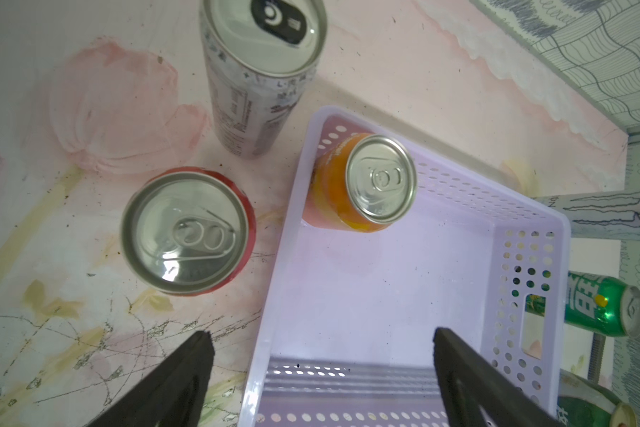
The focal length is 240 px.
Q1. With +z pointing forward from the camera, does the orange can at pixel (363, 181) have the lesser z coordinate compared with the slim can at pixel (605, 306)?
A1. yes

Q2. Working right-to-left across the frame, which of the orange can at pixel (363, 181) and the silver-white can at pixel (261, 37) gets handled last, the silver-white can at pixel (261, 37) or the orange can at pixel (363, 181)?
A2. the silver-white can

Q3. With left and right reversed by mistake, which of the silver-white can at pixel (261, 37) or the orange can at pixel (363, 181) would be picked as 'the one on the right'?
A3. the silver-white can

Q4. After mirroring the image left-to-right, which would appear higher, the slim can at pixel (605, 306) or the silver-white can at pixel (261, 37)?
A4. the silver-white can

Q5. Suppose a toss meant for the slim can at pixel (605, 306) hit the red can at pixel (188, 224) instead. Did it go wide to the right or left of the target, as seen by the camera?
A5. left

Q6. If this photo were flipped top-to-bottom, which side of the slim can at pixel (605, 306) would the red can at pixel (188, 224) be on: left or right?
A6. left

